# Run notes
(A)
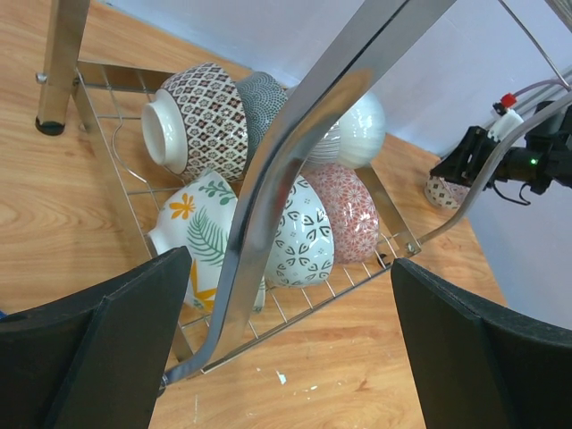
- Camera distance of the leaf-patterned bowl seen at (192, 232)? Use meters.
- 0.227m
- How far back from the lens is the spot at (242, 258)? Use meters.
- 0.148m
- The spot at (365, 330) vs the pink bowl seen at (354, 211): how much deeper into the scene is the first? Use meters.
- 0.124m
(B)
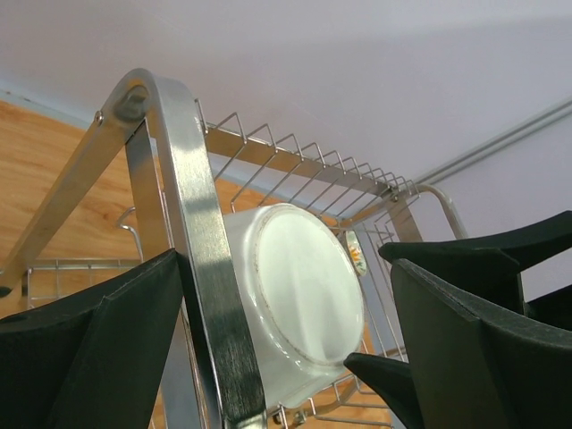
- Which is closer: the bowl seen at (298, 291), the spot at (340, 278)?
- The bowl seen at (298, 291)
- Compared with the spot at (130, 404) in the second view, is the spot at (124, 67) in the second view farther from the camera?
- Yes
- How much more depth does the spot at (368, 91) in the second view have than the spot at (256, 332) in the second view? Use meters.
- 0.481m
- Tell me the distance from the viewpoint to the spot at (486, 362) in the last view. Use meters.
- 0.076m
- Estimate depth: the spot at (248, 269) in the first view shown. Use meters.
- 0.155m
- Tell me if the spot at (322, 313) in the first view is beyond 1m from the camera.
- No
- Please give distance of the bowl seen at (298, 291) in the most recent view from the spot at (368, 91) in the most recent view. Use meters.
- 0.549m
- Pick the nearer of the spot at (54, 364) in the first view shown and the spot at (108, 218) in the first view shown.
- The spot at (54, 364) in the first view shown
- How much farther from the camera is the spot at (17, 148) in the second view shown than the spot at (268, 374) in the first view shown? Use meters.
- 0.147m
